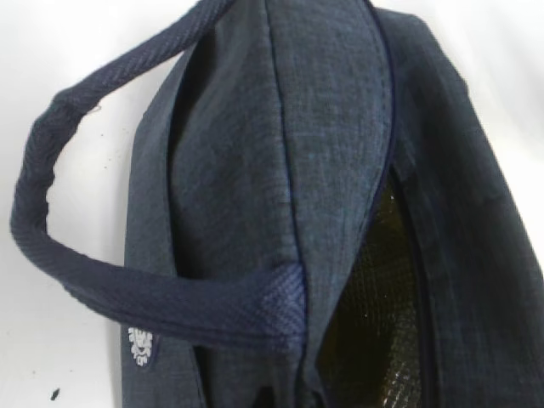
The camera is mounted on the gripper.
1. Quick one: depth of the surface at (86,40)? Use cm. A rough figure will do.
37
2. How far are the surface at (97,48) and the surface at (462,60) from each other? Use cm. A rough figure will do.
42
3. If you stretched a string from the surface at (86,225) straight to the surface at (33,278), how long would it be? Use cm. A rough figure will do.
5
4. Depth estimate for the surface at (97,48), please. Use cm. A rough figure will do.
37
